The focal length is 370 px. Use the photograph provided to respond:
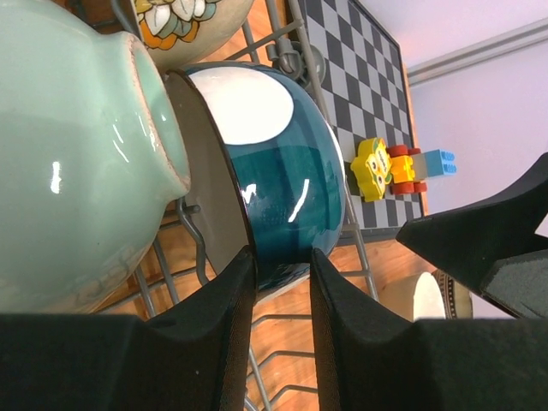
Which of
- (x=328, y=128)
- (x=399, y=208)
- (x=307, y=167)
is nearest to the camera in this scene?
(x=307, y=167)

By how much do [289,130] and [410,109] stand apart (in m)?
0.61

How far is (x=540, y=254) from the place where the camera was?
0.423 ft

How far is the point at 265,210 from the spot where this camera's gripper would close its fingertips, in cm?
3.0

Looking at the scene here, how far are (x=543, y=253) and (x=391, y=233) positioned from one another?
1.097 feet

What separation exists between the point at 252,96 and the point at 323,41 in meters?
0.28

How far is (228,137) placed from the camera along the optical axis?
0.13m

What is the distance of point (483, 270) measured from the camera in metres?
0.21

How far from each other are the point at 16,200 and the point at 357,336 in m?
0.08

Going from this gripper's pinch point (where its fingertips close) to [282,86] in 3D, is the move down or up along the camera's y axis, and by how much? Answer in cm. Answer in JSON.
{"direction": "up", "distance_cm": 6.8}

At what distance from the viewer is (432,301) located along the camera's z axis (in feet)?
1.41

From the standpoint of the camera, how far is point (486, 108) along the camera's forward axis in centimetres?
66.3

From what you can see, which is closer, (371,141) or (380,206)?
(371,141)

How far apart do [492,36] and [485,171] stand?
23.5cm

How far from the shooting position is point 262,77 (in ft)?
0.48

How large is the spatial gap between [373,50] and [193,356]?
53.2cm

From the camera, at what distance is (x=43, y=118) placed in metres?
0.09

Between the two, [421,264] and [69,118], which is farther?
[421,264]

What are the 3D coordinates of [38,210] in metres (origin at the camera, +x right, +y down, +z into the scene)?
(-0.055, 0.001, 0.086)

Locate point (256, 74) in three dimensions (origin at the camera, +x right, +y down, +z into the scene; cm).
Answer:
(-0.7, -5.3, 14.9)

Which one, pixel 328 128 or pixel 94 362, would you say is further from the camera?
pixel 328 128

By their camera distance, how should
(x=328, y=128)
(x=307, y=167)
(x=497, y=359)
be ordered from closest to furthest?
(x=497, y=359) → (x=307, y=167) → (x=328, y=128)

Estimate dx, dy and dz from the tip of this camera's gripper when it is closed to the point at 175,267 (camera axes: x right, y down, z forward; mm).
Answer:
(-62, 17, 74)

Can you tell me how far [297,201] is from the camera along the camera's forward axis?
0.434ft

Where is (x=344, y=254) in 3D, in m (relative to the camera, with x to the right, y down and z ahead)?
(0.076, 0.053, 0.394)

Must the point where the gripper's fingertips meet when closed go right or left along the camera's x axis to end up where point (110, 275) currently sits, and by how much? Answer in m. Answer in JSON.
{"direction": "left", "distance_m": 0.052}

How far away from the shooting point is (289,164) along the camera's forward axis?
13.3cm
